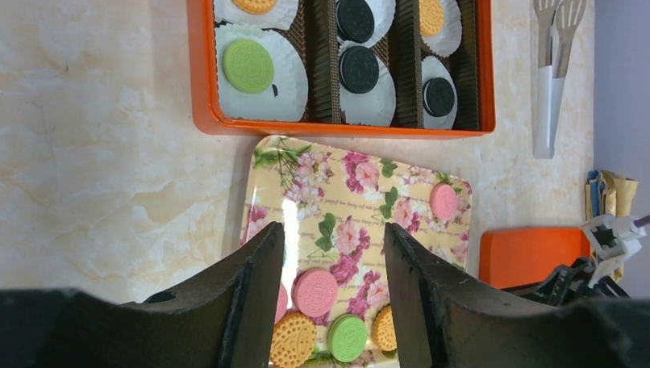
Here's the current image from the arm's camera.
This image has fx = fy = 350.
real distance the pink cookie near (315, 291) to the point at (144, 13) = 27 centimetres
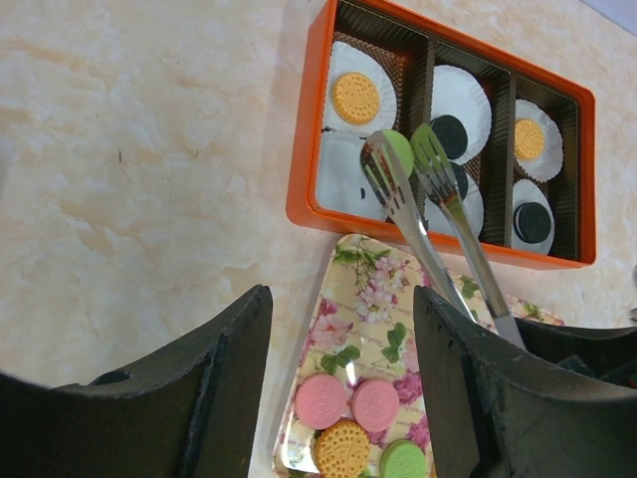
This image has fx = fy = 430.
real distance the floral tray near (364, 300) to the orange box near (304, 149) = 14 centimetres
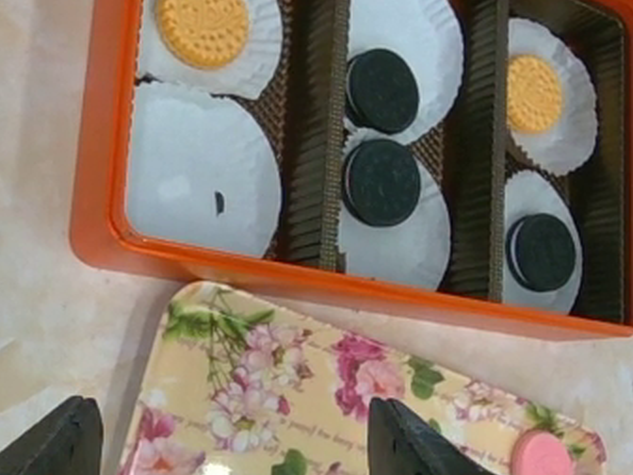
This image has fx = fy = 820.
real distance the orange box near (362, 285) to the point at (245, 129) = 10 centimetres
